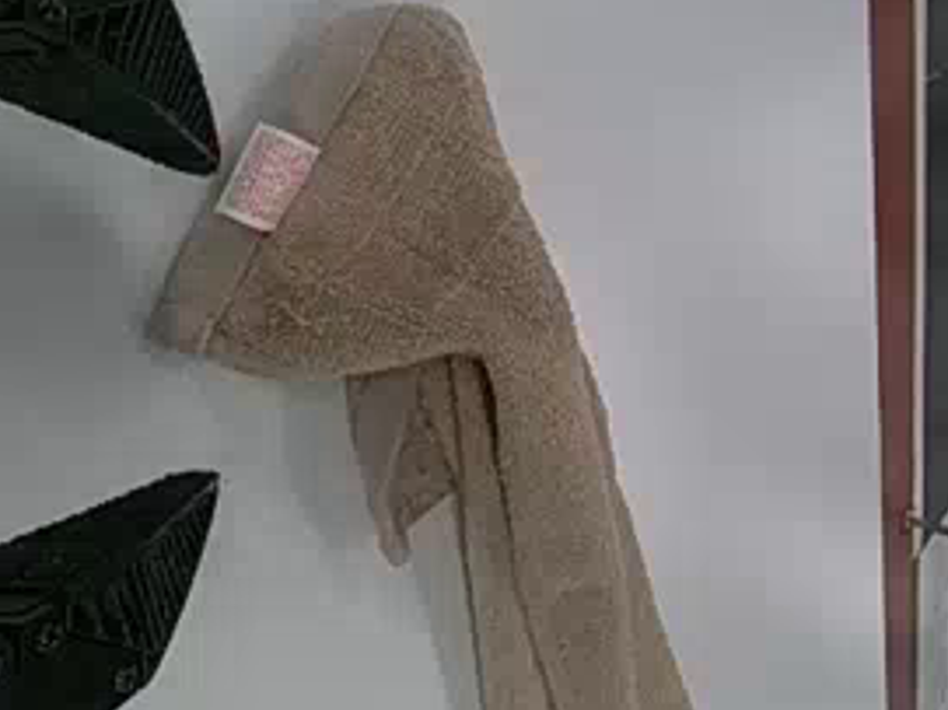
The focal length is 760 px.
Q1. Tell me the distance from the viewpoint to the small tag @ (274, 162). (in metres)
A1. 0.212

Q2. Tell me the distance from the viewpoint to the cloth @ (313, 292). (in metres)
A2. 0.222

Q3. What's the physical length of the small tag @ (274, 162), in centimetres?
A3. 2.8

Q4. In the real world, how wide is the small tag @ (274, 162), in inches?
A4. 0.7

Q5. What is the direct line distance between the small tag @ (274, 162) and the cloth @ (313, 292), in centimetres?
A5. 3.8

